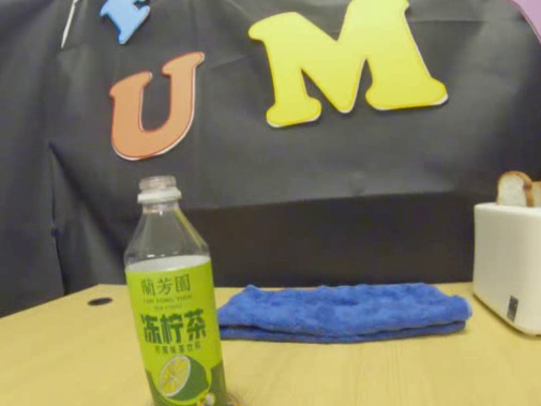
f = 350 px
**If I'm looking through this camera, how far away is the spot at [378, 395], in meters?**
Somewhere near 0.254 m.

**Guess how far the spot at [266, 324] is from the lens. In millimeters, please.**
Roughly 429 mm.

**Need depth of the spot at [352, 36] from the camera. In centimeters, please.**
63.3 cm or so.

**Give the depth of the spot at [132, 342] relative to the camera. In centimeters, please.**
About 41.7 cm from the camera.

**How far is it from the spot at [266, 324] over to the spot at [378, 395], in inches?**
8.1 in or so.

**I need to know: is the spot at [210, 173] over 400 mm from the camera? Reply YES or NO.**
YES

